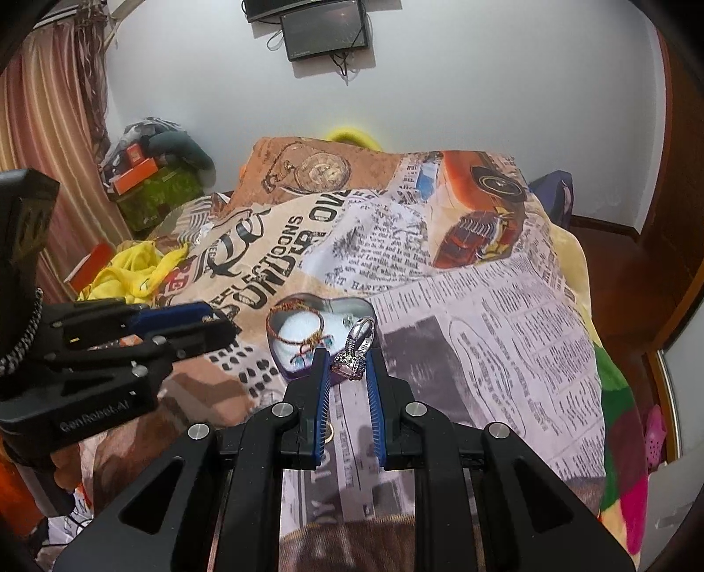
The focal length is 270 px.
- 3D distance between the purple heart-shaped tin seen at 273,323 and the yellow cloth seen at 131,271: 0.528 m
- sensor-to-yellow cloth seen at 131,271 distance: 0.512 m
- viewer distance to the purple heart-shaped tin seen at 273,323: 0.245 m
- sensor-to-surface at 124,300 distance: 0.135 m
